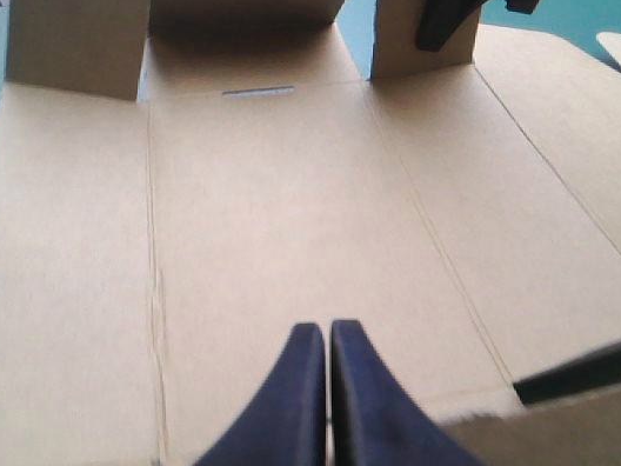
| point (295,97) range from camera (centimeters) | 46 |
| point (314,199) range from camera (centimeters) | 38 |
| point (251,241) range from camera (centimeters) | 35 |
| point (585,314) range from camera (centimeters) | 33 |
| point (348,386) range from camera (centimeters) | 9 |
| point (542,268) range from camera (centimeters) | 35 |
